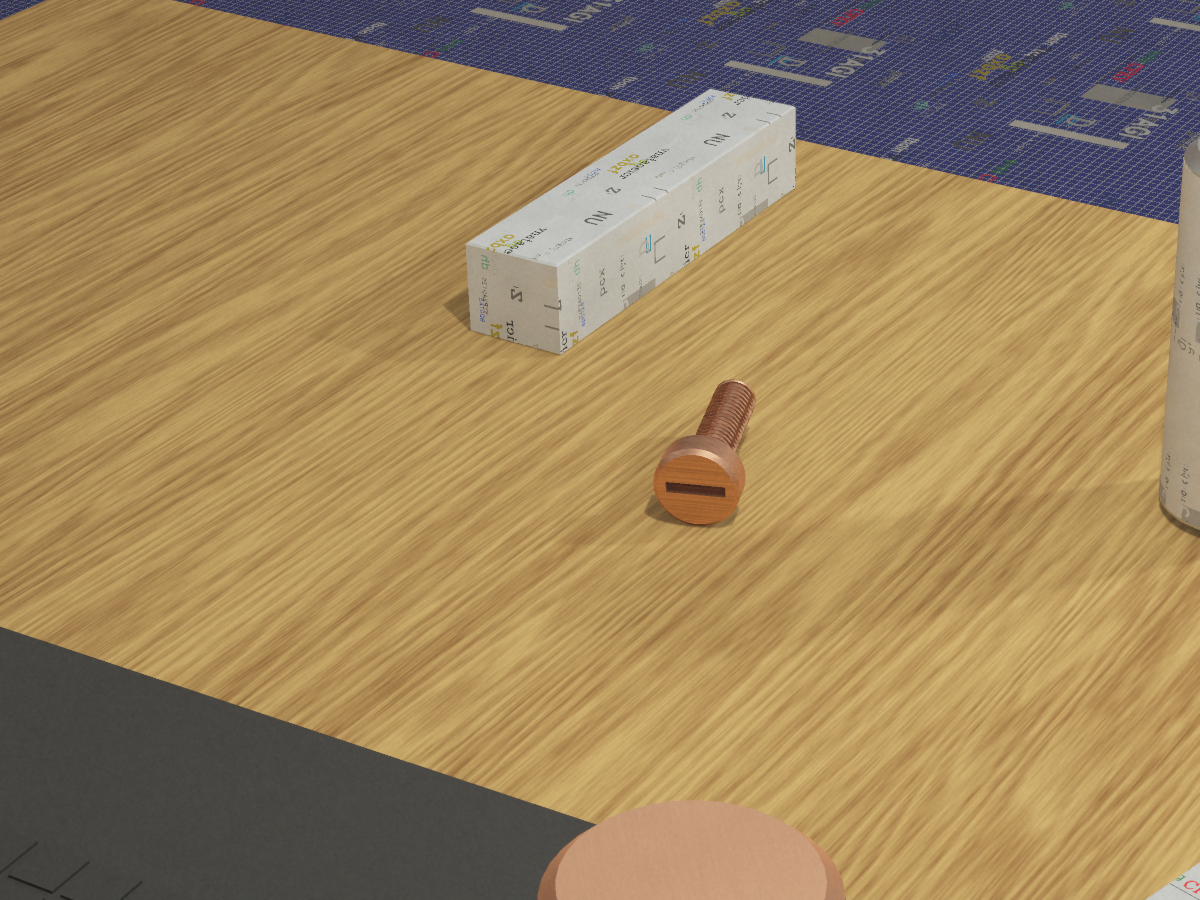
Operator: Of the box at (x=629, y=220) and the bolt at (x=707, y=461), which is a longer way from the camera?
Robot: The box.
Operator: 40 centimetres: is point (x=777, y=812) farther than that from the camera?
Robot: yes
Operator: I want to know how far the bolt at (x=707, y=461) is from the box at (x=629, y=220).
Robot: 17.9 centimetres
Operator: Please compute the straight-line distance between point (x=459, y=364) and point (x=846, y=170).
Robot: Estimated: 23.9 centimetres.
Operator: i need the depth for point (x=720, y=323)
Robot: Around 110.7 centimetres.
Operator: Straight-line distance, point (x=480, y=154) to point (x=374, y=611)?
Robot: My estimate is 38.3 centimetres.
